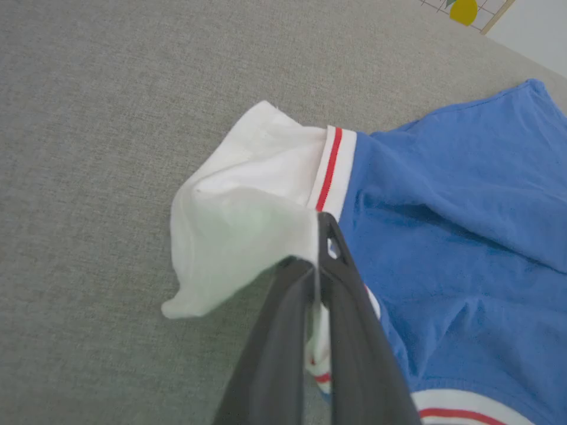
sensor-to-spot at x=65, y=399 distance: 12.5 centimeters
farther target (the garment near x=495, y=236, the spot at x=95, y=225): the garment near x=495, y=236
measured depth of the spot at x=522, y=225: 18.5 centimeters
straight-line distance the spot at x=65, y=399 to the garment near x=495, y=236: 24.6 centimeters
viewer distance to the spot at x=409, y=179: 16.9 centimeters
